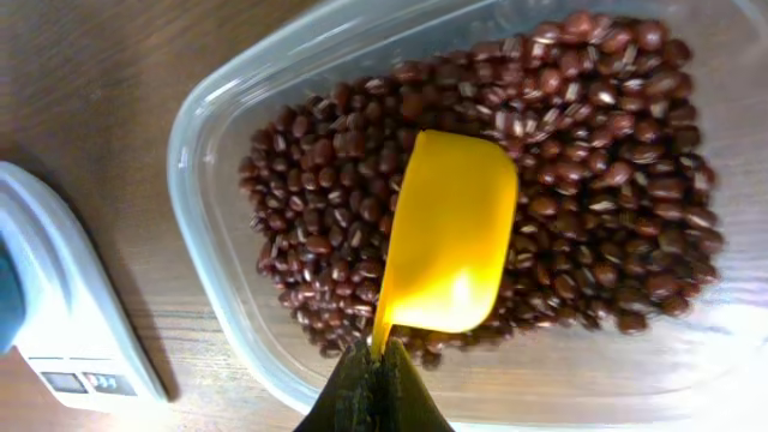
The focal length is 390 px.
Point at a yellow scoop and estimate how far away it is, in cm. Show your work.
Position in the image: (451, 227)
Edges: (432, 328), (469, 136)
Span in the image = sqrt((469 - 432)**2 + (328 - 136)**2) = 196 px
True span ~ 5.5 cm
Depth = focal length * true span / span in the image = 390 * 5.5 / 196 = 10.9 cm
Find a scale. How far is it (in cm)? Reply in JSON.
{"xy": [65, 325], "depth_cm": 29.0}
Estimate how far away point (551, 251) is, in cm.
11.6
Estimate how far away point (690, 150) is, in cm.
9.9
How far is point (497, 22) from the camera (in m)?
0.139
